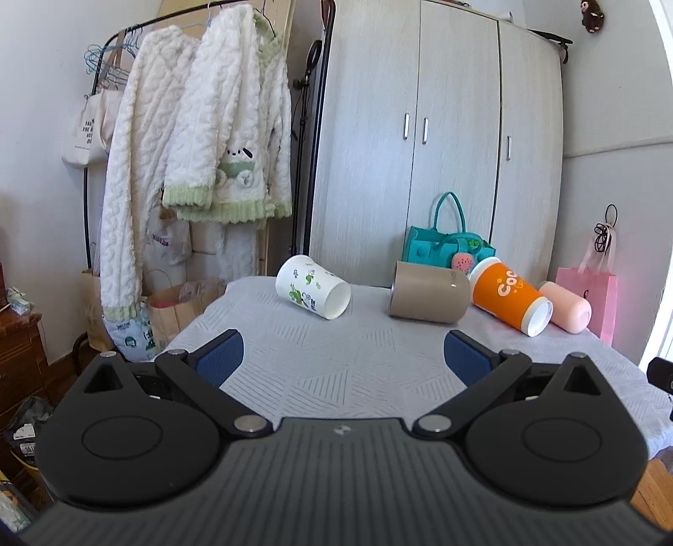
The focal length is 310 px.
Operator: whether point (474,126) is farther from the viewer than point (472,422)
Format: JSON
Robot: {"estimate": true}
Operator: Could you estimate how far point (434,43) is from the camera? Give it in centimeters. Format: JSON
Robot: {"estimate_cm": 96.2}
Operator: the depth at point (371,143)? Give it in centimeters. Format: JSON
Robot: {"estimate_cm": 105.0}
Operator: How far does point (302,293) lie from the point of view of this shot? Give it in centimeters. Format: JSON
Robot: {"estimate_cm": 39.2}
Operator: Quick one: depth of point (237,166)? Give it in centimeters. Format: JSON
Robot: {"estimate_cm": 74.4}
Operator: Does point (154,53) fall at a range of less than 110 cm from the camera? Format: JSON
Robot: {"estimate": true}
